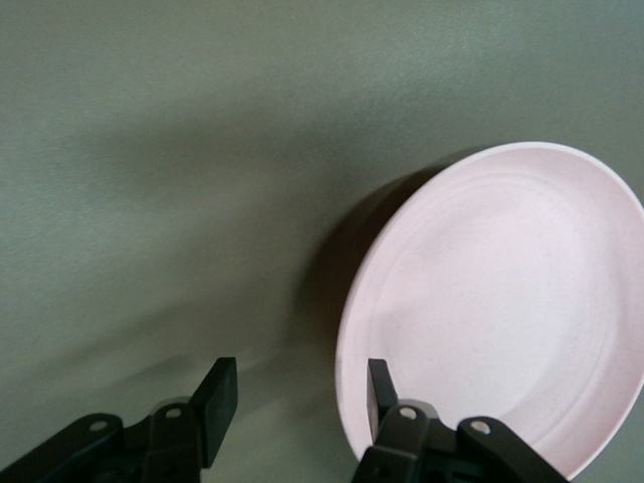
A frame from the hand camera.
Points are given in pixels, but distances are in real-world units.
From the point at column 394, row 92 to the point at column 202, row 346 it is 14.9 centimetres.
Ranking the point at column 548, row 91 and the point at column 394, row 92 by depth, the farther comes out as the point at column 548, row 91.
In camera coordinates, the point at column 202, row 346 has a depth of 17.8 centimetres.
